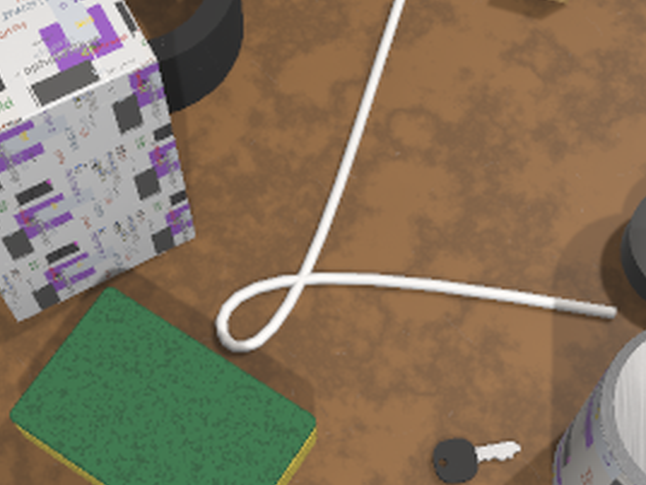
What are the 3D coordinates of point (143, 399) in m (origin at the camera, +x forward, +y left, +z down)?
(0.541, 0.076, 0.067)

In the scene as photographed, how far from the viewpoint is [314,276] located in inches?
23.31

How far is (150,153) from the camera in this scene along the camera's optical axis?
1.695 feet

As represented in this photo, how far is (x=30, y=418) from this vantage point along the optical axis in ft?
1.76

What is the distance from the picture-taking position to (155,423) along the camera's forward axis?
53.7cm

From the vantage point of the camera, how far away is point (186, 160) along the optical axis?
622 mm

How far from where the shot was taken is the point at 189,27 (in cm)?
59.6

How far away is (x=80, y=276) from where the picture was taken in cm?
57.9

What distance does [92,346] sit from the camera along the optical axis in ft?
1.81

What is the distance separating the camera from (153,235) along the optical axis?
0.58 meters
